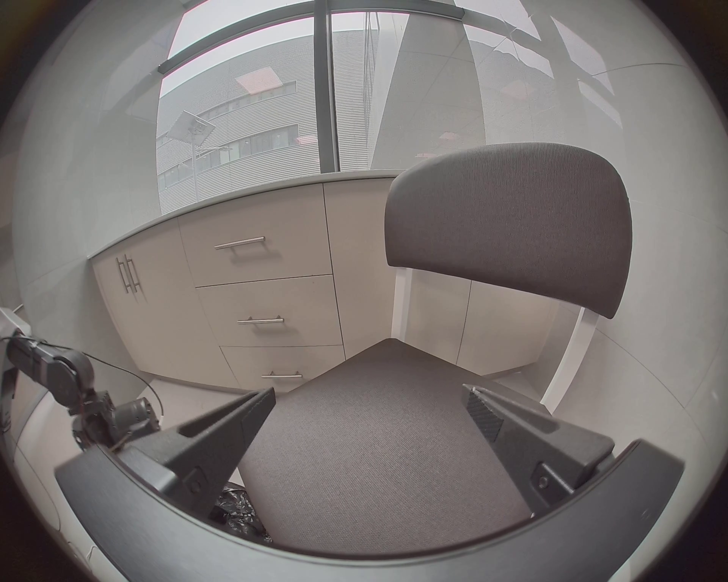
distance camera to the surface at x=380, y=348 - 39.9 cm.
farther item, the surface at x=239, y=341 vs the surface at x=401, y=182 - The surface at x=239, y=341.
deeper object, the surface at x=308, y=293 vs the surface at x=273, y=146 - The surface at x=273, y=146.
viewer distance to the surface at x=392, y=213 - 34.7 cm.
